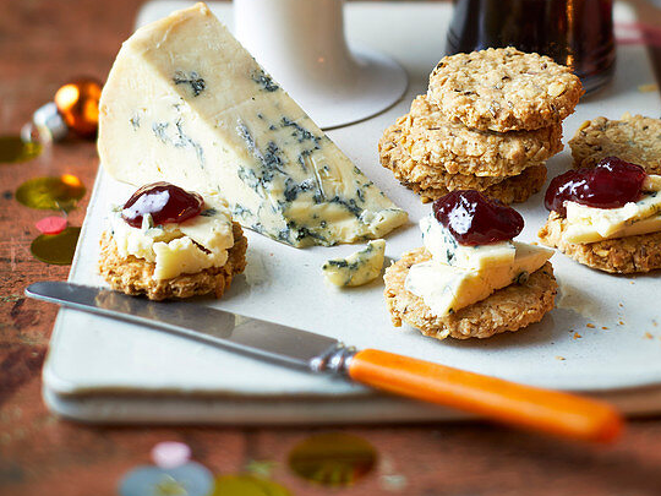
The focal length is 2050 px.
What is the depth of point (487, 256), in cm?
68.9
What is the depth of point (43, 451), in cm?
65.7
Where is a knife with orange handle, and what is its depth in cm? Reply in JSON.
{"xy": [349, 361], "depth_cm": 66.8}
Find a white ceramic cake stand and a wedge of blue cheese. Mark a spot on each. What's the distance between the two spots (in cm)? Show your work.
White ceramic cake stand: pixel (300, 6), depth ≈ 82.3 cm
Wedge of blue cheese: pixel (231, 137), depth ≈ 74.8 cm
Offset across the image ≈ 5.2 cm
Depth offset = 82.3 - 74.8 = 7.5 cm
Distance = sqrt(offset across the image^2 + depth offset^2) = sqrt(5.2^2 + 7.5^2) = 9.1 cm
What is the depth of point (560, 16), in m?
0.832
